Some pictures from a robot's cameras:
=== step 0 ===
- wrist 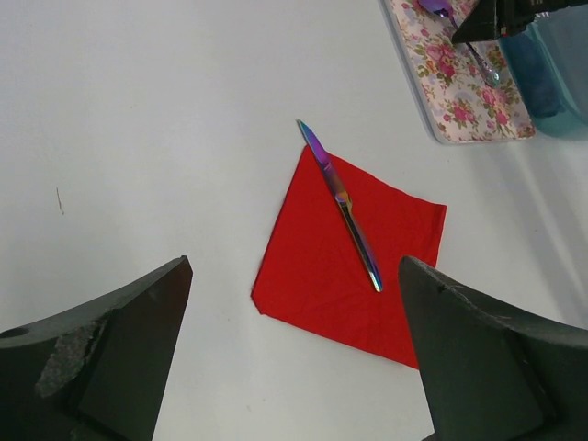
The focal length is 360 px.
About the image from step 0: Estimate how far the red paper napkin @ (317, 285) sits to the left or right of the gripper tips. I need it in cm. right by 2.3
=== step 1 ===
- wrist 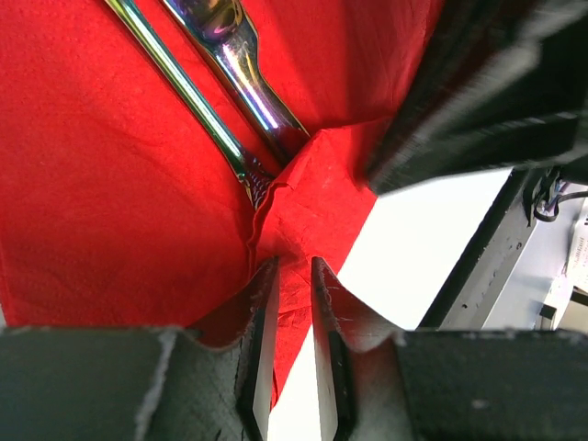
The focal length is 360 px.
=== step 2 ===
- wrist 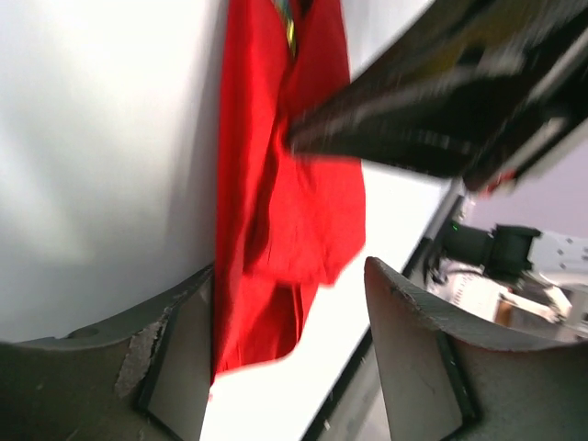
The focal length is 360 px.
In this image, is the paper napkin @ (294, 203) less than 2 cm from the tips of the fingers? No
